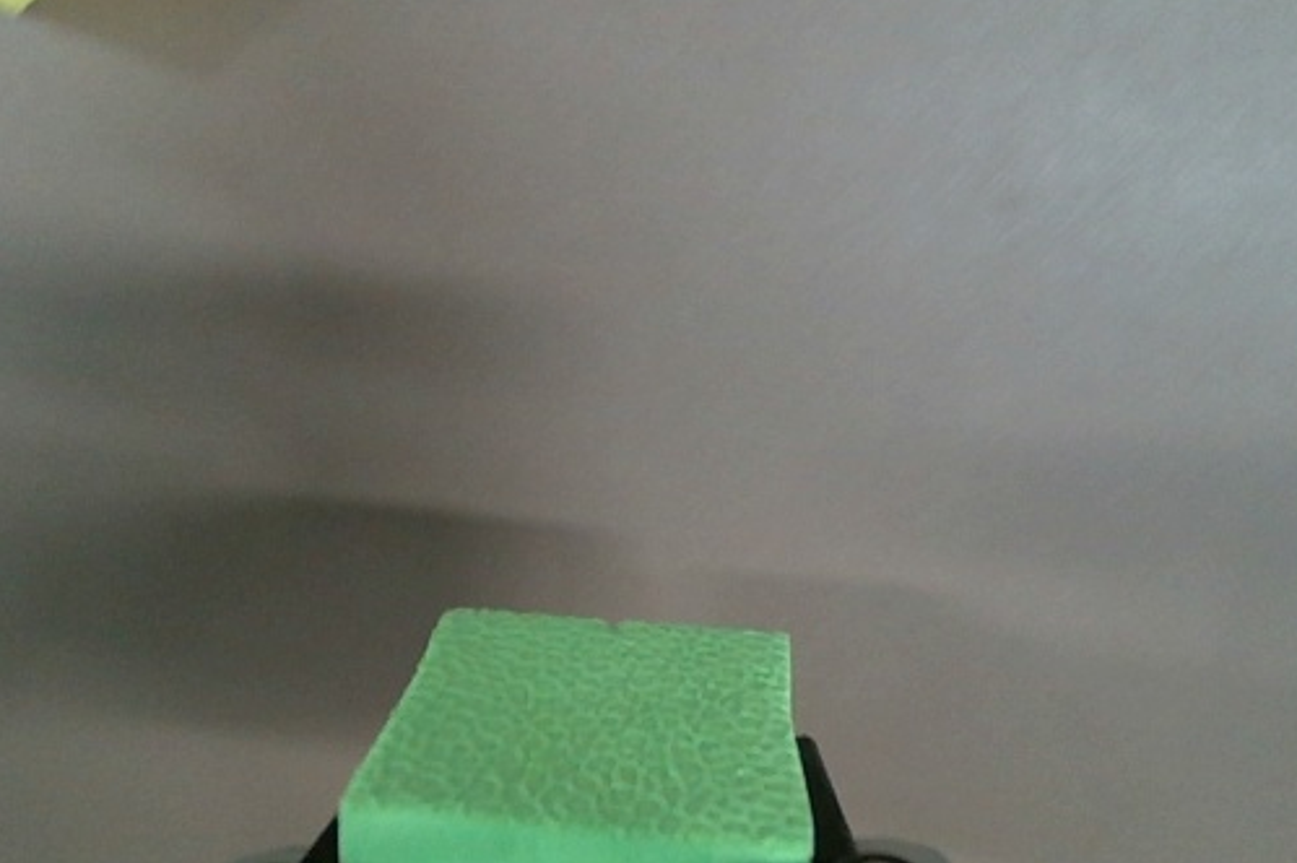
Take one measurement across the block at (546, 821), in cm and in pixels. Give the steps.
True size ≈ 5.7 cm
Edges: (339, 821), (809, 821)
Apparent size = 809 - 339 = 470 px
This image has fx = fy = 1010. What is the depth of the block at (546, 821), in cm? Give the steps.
Distance = focal length · true size / apparent size = 1010 · 5.7 / 470 = 12.2 cm
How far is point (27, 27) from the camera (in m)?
0.257
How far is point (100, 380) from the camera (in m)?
0.272
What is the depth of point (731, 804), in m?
0.126
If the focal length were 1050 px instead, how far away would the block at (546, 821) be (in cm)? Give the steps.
Distance = focal length · true size / apparent size = 1050 · 5.7 / 470 = 12.7 cm
